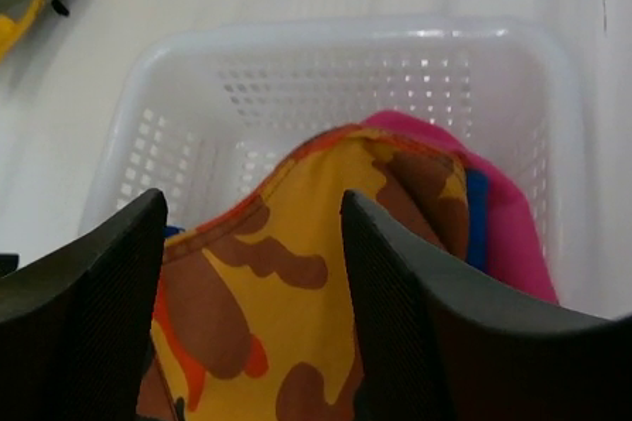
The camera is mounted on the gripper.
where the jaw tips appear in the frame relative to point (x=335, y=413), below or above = Above.
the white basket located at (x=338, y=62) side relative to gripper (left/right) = Right.
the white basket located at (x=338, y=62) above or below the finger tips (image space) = Above.
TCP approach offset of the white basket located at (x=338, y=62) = 16.0 cm.
